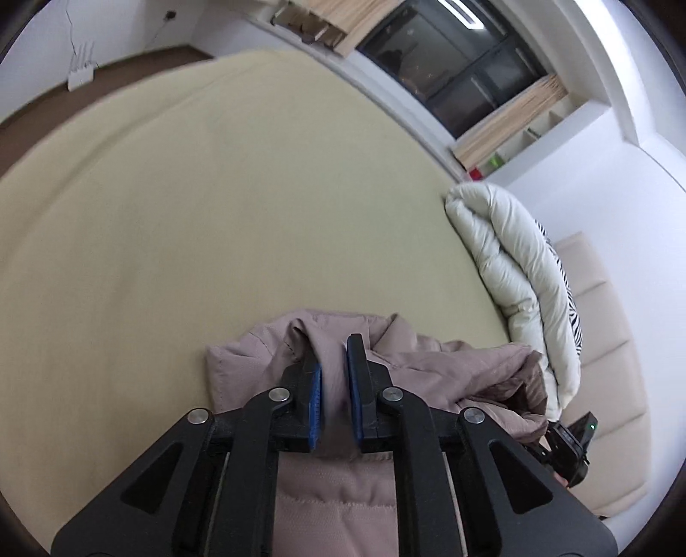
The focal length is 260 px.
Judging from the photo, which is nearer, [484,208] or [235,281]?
[235,281]

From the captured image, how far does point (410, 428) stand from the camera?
0.063 metres

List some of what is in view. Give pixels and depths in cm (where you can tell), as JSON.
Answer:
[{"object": "bed", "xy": [214, 214], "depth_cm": 26.6}, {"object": "zebra-striped cloth", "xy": [570, 300]}]

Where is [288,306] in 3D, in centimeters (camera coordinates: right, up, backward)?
(-5.0, -2.7, -27.7)

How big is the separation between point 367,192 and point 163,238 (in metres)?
0.420

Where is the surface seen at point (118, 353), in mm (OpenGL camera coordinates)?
(-167, -56, -147)

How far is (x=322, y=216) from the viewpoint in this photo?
39.0 centimetres

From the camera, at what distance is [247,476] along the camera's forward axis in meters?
0.046

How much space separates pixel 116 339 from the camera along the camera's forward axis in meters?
0.150

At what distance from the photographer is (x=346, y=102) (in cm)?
81.7

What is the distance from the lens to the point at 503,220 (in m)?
0.796

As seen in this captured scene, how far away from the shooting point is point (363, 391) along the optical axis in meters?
0.082

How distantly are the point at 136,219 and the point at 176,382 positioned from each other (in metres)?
0.159

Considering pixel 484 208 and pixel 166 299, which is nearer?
pixel 166 299

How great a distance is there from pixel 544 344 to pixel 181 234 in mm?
1048

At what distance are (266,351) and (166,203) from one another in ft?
0.607

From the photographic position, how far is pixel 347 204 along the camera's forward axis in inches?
17.86

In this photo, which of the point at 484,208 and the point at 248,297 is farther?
the point at 484,208
